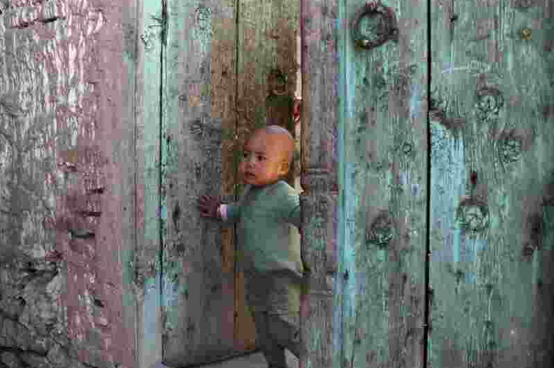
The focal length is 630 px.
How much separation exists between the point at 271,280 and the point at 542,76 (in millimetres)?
1283

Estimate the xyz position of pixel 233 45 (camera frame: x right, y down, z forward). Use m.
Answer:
(-0.19, -0.61, 2.81)

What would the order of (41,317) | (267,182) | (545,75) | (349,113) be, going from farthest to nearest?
(41,317), (267,182), (349,113), (545,75)

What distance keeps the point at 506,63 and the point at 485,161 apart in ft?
0.90

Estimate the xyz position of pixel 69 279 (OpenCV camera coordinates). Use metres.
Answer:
(-0.95, 0.43, 2.86)

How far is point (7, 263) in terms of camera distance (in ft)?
10.7

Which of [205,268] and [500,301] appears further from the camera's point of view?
[205,268]

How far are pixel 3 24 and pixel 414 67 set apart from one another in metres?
2.25

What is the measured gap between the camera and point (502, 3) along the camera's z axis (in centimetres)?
176

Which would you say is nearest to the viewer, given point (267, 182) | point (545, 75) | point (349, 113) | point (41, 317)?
point (545, 75)

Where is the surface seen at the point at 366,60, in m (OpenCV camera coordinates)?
(0.28, -0.39, 2.01)

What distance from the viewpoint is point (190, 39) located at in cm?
265

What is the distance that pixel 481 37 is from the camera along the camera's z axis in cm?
180

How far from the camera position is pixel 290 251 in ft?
8.36

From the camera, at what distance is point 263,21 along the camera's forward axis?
9.62 ft

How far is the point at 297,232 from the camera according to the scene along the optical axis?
269cm

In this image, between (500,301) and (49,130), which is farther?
(49,130)

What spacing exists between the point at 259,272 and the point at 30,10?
168cm

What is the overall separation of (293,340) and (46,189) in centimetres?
138

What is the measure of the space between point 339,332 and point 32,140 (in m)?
1.84

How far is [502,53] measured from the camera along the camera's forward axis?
1766 mm

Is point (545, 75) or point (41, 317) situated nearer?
point (545, 75)

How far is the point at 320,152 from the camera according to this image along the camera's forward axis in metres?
2.03
